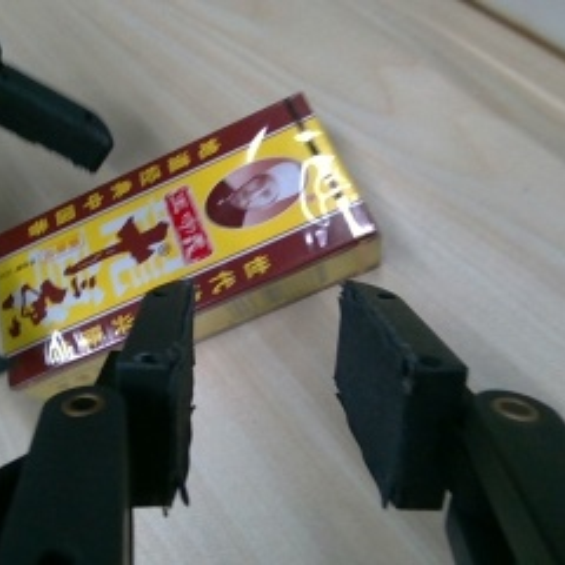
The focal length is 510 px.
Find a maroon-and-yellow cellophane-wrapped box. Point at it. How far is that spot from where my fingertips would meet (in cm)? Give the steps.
Where the fingertips would meet: pixel (256, 321), depth ≈ 11.2 cm
Maroon-and-yellow cellophane-wrapped box: pixel (238, 217), depth ≈ 15.6 cm
Forward = object depth - fingertip depth = 15.6 - 11.2 = 4.4 cm
Right of the fingertips ≈ -0.2 cm
Down from the fingertips ≈ -2.8 cm
Total distance = √(forward² + right² + down²) = √(4.4² + (-0.2)² + (-2.8)²) = 5.2 cm
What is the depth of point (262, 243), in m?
0.150
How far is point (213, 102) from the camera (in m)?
0.209
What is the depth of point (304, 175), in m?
0.154
